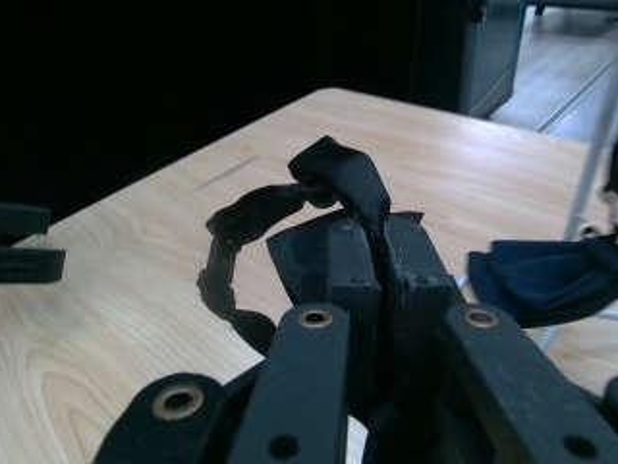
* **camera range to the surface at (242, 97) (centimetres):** 130
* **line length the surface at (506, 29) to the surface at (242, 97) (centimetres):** 114
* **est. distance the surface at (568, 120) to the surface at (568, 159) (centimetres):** 169
